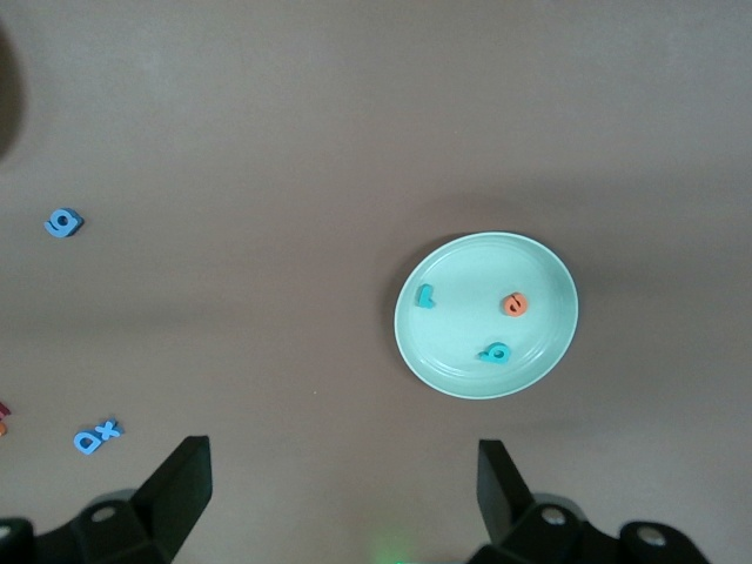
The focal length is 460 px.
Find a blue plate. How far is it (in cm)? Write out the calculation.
Position in the image: (474, 351)
Endpoints: (395, 316), (577, 316)
Span in pixels = 577 - 395 = 182 px
Physical span: about 19.7 cm
Depth = focal length * physical span / span in pixels = 460 * 19.7 / 182 = 49.8 cm
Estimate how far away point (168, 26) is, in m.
0.41
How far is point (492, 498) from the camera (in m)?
0.13
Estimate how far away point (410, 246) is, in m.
0.49
